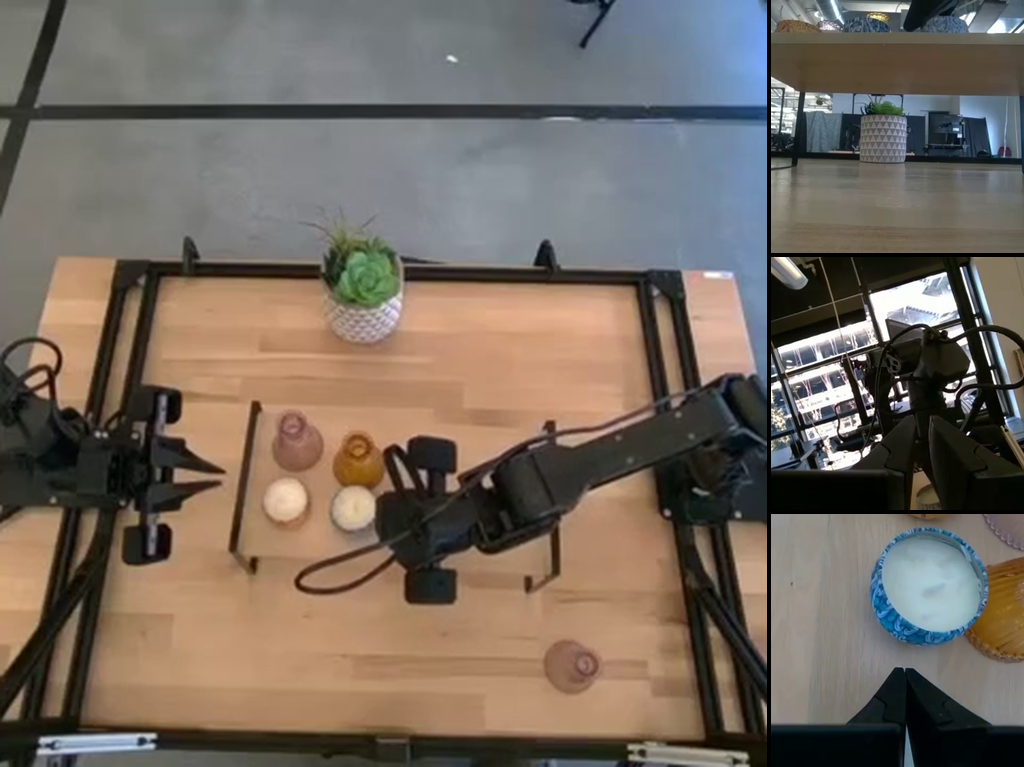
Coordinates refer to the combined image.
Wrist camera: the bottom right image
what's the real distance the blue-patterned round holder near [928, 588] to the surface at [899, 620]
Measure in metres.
About 0.028m apart.
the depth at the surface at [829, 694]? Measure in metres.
The depth is 0.127m.
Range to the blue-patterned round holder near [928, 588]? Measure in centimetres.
Maybe 12.3cm.
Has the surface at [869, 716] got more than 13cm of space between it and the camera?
nope
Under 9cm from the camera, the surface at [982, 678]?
nope
